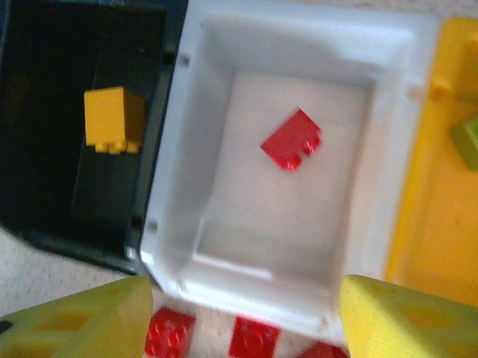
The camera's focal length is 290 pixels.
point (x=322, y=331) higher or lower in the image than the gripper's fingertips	Lower.
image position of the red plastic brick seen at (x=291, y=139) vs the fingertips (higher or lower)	Higher.
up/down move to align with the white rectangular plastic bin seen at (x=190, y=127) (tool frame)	28 millimetres up.
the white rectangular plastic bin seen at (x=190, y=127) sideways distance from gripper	29 millimetres to the left.
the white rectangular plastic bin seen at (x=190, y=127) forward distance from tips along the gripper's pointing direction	91 millimetres.
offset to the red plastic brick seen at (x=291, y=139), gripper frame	28 millimetres to the right / 20 millimetres up / 94 millimetres forward.
